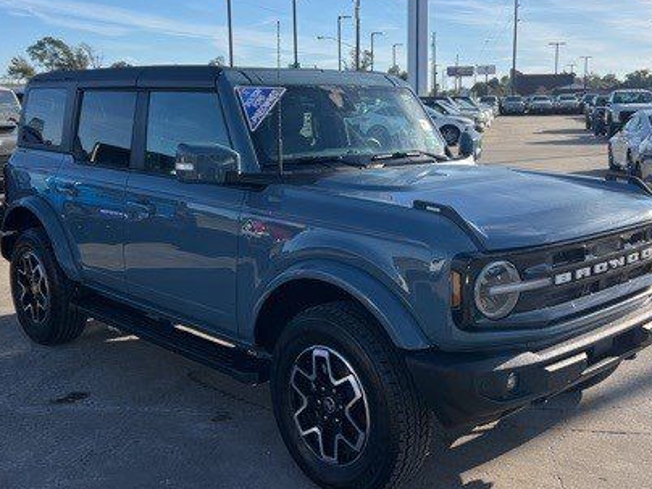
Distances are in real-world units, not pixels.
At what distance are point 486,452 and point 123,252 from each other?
2.50 metres

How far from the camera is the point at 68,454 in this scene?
13.3ft

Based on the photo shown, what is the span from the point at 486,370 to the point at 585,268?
2.58ft

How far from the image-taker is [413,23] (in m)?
30.3

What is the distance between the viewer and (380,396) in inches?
124

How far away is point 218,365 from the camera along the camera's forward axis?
3934mm

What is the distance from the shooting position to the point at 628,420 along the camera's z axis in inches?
165

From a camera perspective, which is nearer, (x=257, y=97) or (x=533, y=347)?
(x=533, y=347)

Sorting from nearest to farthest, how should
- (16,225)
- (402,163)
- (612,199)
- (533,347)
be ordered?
(533,347) < (612,199) < (402,163) < (16,225)

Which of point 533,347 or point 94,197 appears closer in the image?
point 533,347

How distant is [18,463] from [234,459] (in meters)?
1.11

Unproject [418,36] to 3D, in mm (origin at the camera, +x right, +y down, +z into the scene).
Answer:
(3818, -8567, 30150)

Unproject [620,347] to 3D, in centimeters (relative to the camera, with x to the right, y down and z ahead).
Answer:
(139, 49, 347)

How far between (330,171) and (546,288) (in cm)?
136

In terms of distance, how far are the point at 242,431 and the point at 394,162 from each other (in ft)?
5.80

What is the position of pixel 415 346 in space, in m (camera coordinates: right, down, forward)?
(0.37, 0.41, 3.05)

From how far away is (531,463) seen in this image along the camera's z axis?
3752 millimetres

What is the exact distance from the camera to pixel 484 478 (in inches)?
143

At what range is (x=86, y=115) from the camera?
5.25 m

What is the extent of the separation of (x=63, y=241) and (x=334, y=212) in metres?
2.74

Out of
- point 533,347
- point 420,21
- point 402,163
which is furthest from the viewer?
point 420,21

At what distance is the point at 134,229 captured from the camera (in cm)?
461
